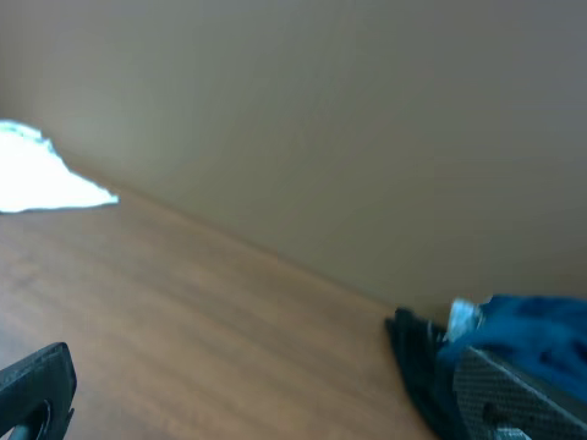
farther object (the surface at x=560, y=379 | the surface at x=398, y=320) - the surface at x=398, y=320
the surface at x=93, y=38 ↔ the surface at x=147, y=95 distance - 15 cm
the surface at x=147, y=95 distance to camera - 67 cm
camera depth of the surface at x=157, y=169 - 70 cm
